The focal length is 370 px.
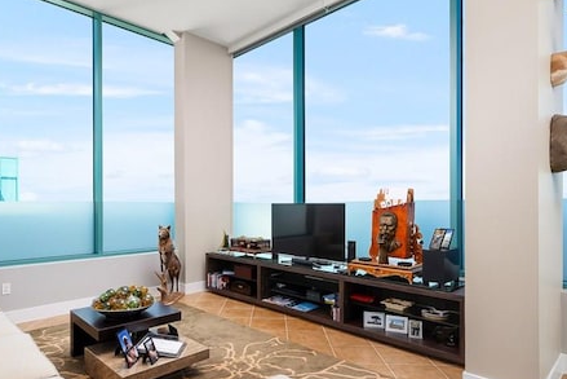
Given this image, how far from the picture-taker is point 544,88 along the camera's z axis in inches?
84.4

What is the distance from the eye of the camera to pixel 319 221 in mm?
3635

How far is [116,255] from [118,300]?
7.02 feet

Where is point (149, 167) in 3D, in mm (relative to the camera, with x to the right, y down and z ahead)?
(-1736, -271, 4695)

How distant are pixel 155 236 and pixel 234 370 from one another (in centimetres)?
269

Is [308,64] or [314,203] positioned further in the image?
[308,64]

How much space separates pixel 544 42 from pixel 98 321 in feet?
10.4

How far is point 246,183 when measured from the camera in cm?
502

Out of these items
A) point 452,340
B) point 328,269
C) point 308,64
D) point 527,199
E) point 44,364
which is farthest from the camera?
point 308,64

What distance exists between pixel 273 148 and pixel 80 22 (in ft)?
8.57

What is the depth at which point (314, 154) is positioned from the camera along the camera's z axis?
14.1 ft

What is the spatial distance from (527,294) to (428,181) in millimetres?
1436

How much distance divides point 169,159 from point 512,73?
12.7ft

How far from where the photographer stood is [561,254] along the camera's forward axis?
2569 millimetres

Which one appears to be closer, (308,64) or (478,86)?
(478,86)

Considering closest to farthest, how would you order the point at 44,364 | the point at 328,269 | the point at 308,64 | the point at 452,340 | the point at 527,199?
the point at 44,364
the point at 527,199
the point at 452,340
the point at 328,269
the point at 308,64

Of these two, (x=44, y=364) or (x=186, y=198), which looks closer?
(x=44, y=364)

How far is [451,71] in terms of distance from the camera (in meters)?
3.21

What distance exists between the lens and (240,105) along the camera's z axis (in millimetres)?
5110

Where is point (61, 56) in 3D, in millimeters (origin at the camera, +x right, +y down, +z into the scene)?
(-2441, -1446, 4033)

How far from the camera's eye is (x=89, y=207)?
13.6ft

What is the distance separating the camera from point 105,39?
172 inches

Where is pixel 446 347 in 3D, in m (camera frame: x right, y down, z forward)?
(1.19, 1.17, 2.69)
